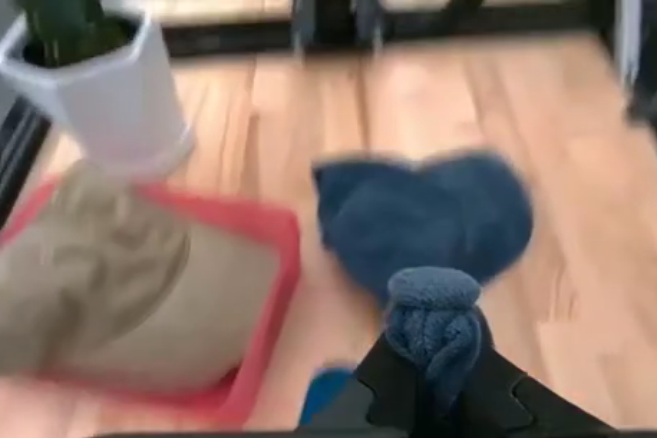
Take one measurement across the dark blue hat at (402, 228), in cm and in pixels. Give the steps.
Actual size: about 20.4 cm
Opposite edges: (322, 235), (530, 217)
Size in pixels = sqrt((530 - 322)^2 + (235 - 217)^2) = 209 px
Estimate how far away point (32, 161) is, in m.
0.544
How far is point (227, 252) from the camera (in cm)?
39.4
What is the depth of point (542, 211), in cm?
48.7
